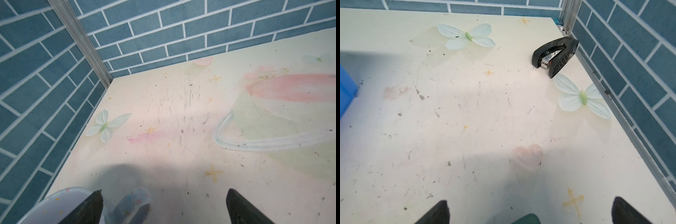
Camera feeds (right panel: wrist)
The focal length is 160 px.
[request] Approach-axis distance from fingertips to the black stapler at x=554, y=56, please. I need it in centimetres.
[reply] Around 24.3 centimetres forward.
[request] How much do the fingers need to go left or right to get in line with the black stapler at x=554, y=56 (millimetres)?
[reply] About 57 millimetres right, I think.
